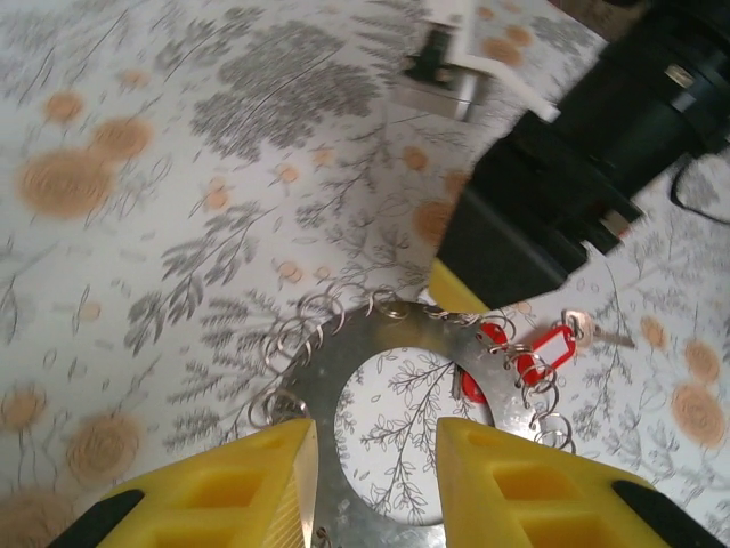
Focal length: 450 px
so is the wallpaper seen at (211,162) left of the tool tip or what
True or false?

true

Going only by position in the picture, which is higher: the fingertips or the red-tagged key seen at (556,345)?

the red-tagged key seen at (556,345)

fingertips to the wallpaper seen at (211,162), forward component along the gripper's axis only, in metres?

about 0.20 m

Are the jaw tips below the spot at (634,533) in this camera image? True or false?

false

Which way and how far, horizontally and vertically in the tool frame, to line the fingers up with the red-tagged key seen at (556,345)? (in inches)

4 in right / 3 in down

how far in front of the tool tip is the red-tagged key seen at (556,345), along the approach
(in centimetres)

about 15 cm

